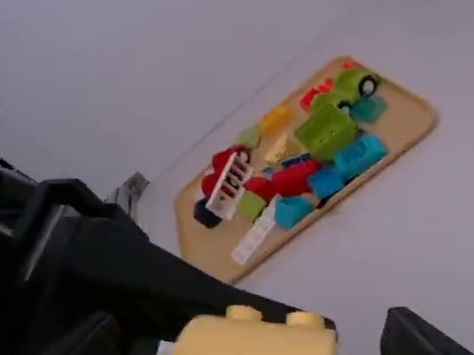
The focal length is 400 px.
If a divider were set up midway between the bright green block at (x=251, y=206) and the blue block at (x=360, y=156), which compartment would the bright green block at (x=251, y=206) end up in, from the camera's view: right or left?

left

If I tell someone standing where the camera is to look right of the bright green block at (x=251, y=206) to find the blue block at (x=360, y=156), is that correct advice?

yes

